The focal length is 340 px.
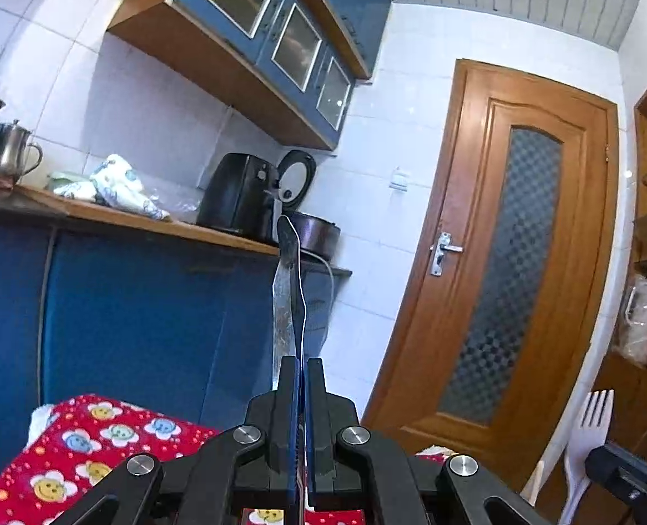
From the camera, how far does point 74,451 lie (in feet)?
0.71

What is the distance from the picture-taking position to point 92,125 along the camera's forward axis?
780 mm

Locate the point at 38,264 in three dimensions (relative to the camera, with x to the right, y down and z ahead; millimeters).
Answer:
(-398, -2, 359)

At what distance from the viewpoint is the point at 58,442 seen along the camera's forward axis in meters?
0.21

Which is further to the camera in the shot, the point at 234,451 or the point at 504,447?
the point at 504,447

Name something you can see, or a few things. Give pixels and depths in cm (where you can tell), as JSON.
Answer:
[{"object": "white plastic fork", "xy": [590, 431]}, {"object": "metal knife", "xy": [286, 297], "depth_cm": 13.9}]

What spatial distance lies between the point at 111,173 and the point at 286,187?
38.35 inches

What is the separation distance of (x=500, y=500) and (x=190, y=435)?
1.205ft

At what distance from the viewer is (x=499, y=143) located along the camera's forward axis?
4.228ft

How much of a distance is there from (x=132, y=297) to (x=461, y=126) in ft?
4.65

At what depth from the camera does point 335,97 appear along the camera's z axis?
143.9 cm

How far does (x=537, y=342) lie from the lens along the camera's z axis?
118.8 centimetres

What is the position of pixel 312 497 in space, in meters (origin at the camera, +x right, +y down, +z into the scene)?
(-0.002, 0.052, 0.063)

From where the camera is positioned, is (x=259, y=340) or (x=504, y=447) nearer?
(x=259, y=340)

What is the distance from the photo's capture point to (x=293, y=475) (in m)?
0.07

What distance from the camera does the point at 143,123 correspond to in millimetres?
947

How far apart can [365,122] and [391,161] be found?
243 millimetres

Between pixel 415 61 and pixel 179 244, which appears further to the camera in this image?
pixel 415 61
